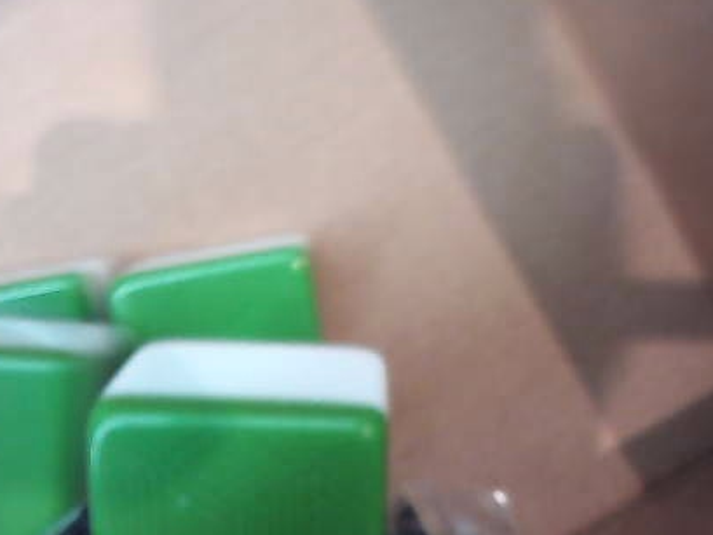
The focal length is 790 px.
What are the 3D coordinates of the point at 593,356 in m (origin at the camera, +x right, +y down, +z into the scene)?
(0.044, 0.016, 0.152)

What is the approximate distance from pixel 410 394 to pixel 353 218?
0.115ft

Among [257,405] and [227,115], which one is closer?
[257,405]

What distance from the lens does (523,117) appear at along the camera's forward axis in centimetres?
14.4

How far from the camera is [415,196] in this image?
145mm

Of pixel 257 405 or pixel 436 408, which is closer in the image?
pixel 257 405

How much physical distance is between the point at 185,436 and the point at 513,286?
8.1 centimetres

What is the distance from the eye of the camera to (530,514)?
0.156m

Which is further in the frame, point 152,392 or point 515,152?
point 515,152

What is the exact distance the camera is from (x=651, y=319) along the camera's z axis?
0.497 ft

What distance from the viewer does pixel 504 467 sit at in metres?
0.154

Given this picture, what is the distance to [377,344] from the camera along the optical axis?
0.149 metres

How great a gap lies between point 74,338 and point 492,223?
0.076 meters

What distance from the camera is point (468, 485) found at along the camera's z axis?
0.506 feet

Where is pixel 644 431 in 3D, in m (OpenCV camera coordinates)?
(0.054, 0.031, 0.155)

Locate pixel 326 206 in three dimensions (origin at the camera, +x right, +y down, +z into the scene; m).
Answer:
(-0.005, -0.011, 0.145)

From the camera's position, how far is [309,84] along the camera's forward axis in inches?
5.55

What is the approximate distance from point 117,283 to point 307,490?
0.055m

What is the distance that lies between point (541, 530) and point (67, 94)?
0.394 ft

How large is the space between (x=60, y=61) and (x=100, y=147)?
1.7 centimetres

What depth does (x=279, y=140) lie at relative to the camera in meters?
0.142
